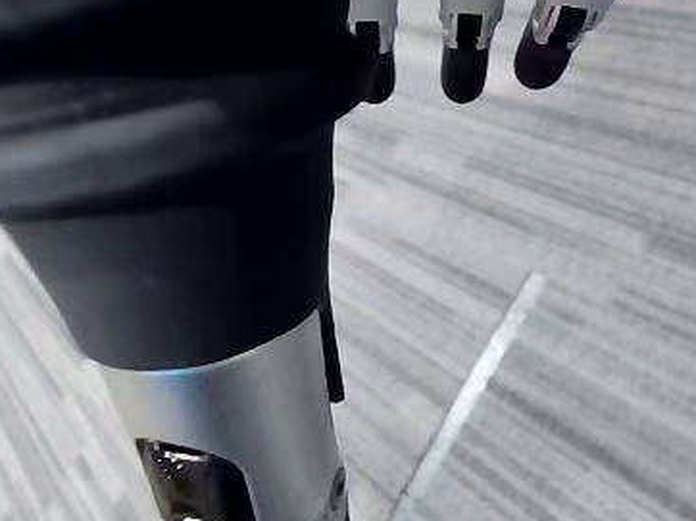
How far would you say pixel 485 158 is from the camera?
68.1 centimetres

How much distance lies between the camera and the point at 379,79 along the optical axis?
182 millimetres

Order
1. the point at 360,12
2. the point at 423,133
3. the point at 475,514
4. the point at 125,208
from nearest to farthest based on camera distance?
the point at 125,208, the point at 360,12, the point at 475,514, the point at 423,133

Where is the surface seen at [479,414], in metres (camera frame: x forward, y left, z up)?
(0.590, -0.132, -0.153)

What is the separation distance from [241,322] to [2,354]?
4.119 feet

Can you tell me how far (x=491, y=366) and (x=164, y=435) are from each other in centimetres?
56.8

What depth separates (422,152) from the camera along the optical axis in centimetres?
73.8

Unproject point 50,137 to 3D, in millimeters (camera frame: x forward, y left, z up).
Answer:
(49, 25, 10)

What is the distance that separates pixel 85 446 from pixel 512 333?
688 millimetres

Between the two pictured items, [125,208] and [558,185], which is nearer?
[125,208]

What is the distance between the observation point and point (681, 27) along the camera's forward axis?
1.966ft

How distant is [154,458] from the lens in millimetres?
66

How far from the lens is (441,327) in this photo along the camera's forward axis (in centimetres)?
64.2

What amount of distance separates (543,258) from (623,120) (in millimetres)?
173

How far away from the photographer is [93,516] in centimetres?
86.3

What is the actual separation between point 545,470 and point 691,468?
0.120m

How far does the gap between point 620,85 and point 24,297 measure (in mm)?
1103

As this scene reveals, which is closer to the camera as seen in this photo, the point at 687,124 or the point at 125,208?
the point at 125,208

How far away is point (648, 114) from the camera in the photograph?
1.942 feet

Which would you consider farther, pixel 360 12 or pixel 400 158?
pixel 400 158

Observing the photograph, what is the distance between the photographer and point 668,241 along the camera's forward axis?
0.547 m

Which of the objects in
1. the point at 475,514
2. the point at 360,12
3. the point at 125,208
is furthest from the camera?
the point at 475,514

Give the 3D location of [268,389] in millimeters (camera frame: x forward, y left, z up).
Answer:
(64, 9, -14)
